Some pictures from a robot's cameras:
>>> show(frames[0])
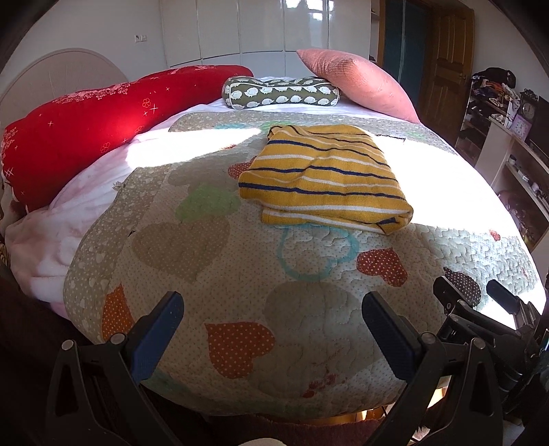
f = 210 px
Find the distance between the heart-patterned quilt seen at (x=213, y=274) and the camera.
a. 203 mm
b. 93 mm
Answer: a.
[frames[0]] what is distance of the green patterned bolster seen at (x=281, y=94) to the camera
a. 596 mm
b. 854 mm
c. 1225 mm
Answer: a.
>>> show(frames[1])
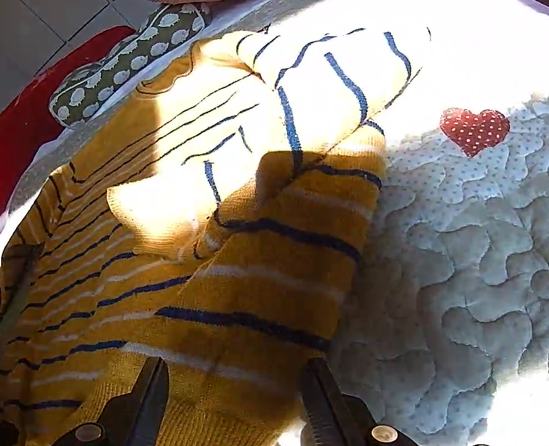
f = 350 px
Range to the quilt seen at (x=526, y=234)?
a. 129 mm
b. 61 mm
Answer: a.
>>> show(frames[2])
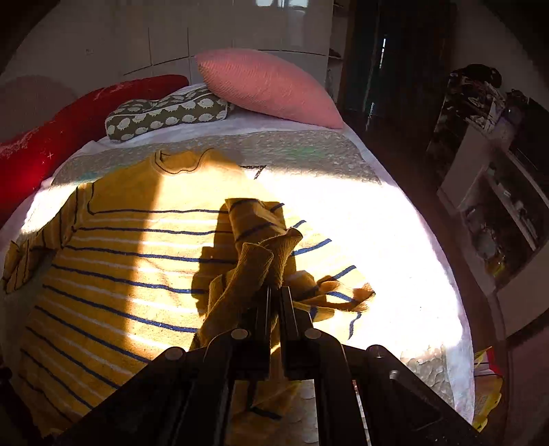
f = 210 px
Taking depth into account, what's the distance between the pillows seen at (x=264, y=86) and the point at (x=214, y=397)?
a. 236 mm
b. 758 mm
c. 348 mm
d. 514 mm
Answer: d.
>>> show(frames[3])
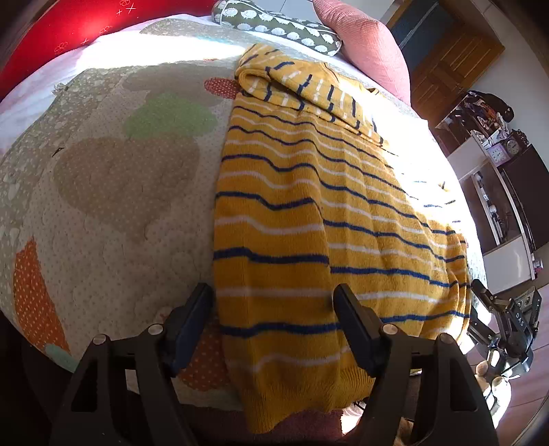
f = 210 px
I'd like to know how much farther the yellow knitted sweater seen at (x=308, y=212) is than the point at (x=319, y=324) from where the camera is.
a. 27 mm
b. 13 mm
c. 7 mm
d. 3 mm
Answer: a.
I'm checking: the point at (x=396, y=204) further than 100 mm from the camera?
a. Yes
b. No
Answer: a.
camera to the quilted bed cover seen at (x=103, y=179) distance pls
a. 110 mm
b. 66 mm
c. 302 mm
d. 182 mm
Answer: a.
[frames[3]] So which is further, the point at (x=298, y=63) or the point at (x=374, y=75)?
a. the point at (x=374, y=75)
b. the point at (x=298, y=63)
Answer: a.
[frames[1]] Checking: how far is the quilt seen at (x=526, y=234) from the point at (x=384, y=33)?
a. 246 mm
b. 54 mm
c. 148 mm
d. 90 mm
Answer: c.
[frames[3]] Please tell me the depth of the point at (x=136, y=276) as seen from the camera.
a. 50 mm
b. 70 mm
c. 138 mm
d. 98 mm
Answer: d.
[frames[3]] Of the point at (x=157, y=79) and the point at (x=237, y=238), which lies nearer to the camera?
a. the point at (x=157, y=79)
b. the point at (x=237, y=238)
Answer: b.
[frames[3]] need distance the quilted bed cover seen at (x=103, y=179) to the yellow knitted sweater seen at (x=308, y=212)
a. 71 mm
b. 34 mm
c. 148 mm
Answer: c.
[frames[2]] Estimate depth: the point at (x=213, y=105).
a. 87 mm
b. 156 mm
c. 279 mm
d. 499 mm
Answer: d.
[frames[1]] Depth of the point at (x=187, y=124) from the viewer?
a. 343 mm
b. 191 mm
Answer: a.
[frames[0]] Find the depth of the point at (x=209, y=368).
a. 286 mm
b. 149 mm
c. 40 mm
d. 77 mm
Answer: b.
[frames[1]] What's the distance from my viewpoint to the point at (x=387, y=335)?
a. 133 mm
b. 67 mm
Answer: a.
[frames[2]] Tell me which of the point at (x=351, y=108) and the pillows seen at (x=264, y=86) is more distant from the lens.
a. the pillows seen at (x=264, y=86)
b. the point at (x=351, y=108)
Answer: b.
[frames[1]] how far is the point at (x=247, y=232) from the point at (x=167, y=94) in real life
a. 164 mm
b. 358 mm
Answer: b.
